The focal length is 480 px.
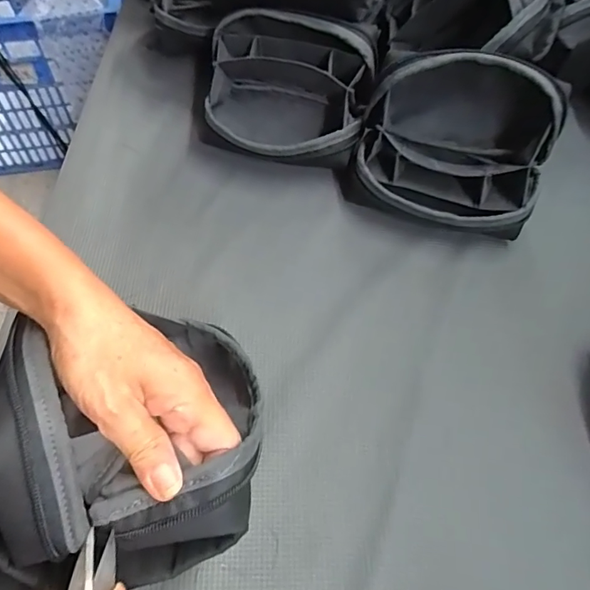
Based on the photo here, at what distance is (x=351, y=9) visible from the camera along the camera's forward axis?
463 mm

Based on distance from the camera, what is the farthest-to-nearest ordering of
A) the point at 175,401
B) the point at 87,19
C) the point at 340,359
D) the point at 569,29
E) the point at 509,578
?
the point at 87,19
the point at 569,29
the point at 340,359
the point at 509,578
the point at 175,401

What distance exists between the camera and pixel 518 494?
1.106 feet

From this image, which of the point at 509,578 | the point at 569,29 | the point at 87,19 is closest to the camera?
the point at 509,578

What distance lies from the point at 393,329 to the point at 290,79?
0.281 metres

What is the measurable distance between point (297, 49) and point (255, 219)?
185 millimetres

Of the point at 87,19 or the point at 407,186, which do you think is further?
the point at 87,19

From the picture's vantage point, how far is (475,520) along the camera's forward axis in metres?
0.329

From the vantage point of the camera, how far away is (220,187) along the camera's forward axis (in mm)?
492

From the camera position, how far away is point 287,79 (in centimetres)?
49.4

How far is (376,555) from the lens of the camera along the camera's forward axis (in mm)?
318

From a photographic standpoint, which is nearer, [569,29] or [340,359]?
[340,359]

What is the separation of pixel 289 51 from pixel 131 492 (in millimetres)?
442

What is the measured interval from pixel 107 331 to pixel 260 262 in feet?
0.732

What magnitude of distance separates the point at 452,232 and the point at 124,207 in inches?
12.77

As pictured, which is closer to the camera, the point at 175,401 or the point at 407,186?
the point at 175,401

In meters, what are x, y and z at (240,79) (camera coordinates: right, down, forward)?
(-0.059, -0.234, 0.508)

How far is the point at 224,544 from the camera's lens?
0.809ft

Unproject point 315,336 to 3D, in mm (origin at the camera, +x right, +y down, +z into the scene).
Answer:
(17, 34, 401)

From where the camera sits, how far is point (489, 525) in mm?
328

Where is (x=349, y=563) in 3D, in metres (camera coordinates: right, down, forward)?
(0.034, 0.171, 0.314)

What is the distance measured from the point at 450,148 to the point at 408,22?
0.170 metres

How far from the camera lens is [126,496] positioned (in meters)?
0.224
